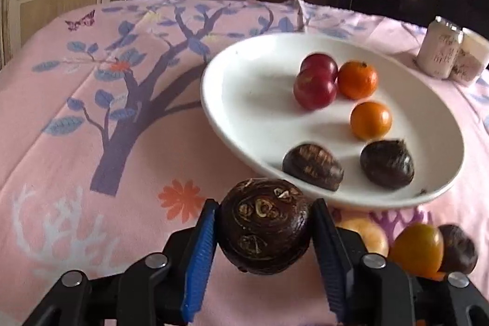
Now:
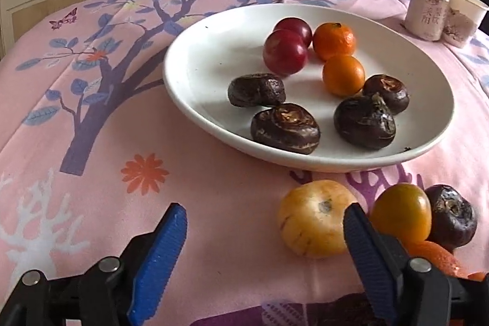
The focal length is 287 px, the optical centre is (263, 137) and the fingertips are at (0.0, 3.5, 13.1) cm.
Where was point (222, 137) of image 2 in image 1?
[258, 169]
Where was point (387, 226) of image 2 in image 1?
[409, 262]
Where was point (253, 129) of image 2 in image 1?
[286, 164]
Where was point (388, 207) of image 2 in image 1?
[410, 244]
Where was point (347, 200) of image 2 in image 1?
[379, 239]
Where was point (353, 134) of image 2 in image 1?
[378, 175]
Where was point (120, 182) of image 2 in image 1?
[158, 207]
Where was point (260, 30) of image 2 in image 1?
[287, 60]
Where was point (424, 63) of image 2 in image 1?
[437, 105]
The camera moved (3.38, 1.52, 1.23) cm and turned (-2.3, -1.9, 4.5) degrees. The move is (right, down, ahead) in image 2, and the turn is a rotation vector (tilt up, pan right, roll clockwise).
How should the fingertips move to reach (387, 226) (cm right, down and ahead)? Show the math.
Same point in image 1: (409, 262)
Lens distortion: too large to triangulate
Depth ≈ 13.8 cm
Right of the camera ≈ 6.6 cm
Down from the camera ≈ 4.8 cm
From the fingertips = (right, down, depth) − fingertips = (6.6, 4.8, 13.8) − (0.0, 3.5, 13.1) = (6.6, 1.3, 0.7) cm
Between the fingers? no
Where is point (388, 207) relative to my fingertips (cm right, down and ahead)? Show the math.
Same point in image 1: (410, 244)
Lens distortion: too large to triangulate
Depth ≈ 14.1 cm
Right of the camera ≈ 6.7 cm
Down from the camera ≈ 3.8 cm
From the fingertips = (right, down, depth) − fingertips = (6.7, 3.8, 14.1) − (0.0, 3.5, 13.1) = (6.7, 0.3, 1.0) cm
Between the fingers? no
